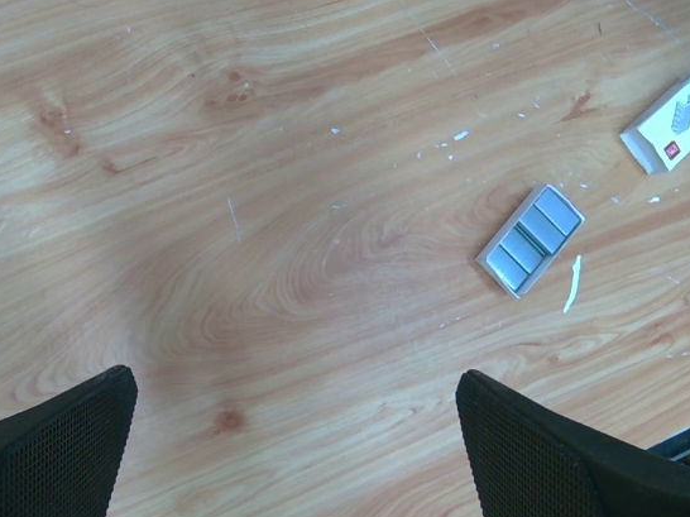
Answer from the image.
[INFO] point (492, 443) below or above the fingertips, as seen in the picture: Below
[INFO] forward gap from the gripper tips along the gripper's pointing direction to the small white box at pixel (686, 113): 198 mm
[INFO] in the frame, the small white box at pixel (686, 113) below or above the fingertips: Above
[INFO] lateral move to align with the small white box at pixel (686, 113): Right 214 mm
